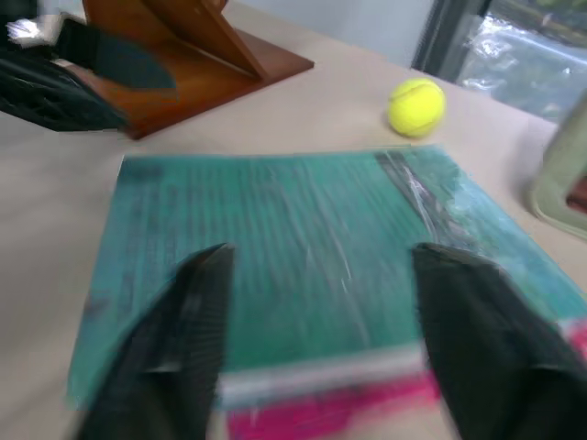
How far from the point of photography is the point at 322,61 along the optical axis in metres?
0.521

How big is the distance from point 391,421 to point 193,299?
153mm

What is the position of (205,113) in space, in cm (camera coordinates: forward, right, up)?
(38.3, -8.8, 11.4)

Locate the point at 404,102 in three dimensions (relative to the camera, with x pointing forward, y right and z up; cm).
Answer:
(36.8, 12.0, 12.1)

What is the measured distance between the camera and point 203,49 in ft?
1.513

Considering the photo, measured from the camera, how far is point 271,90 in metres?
0.438

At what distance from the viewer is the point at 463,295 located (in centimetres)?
7.1

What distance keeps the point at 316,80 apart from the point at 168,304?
0.456 m

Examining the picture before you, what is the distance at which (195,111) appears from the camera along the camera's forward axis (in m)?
0.373

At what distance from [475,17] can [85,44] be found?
0.785 m

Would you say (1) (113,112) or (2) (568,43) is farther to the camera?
(2) (568,43)

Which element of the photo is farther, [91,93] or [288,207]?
[288,207]

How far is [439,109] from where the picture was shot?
1.193ft

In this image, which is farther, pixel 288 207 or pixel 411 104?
pixel 411 104

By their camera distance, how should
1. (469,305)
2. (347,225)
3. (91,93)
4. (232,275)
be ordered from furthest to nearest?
(347,225) > (91,93) > (232,275) > (469,305)

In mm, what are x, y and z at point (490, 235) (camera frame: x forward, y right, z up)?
(246, 139, -10)

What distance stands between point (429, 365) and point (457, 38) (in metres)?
0.796

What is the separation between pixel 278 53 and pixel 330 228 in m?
0.376

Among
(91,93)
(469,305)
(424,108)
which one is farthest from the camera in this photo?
(424,108)

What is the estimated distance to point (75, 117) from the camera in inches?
6.30

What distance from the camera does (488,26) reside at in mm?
743

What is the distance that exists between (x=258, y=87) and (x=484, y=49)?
0.593 m

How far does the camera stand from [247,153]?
13.13 inches
